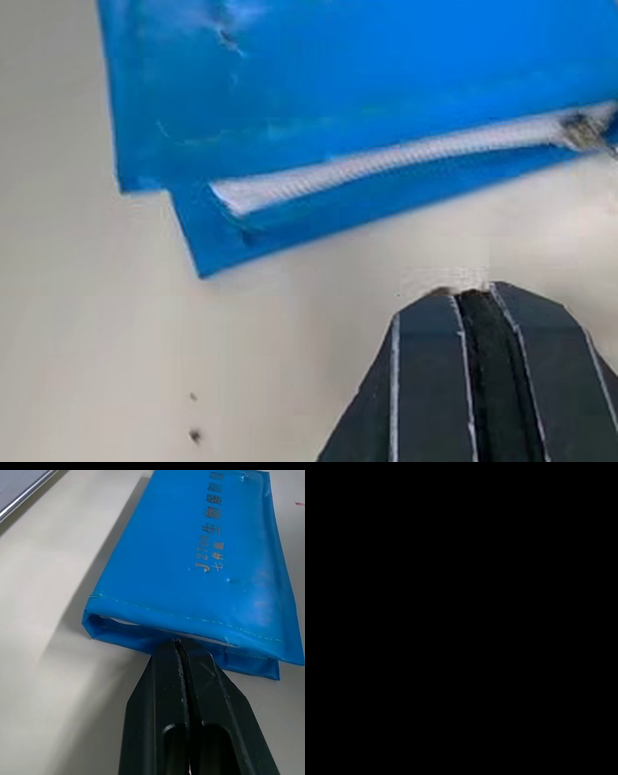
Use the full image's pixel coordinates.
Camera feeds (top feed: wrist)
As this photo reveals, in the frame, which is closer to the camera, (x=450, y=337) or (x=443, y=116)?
(x=450, y=337)

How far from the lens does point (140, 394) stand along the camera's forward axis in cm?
11.9

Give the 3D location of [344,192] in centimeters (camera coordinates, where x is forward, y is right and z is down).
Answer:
(11.9, 0.6, -0.6)

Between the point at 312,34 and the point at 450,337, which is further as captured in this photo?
the point at 312,34

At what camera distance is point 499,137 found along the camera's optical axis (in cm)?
10.7

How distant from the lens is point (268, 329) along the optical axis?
4.75 inches

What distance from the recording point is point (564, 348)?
7.1 cm

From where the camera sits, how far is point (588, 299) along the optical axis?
11.3 centimetres

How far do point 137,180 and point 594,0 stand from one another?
75mm

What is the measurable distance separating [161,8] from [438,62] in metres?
0.043

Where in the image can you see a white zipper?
(400, 159)

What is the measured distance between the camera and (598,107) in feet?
0.349

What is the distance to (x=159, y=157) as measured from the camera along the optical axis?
0.105 m

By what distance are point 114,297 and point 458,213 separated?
59mm

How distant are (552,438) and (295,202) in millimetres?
66

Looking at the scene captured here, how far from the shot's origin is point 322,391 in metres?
0.116

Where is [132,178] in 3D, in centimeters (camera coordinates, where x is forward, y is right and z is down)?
(10.5, -2.4, -0.7)
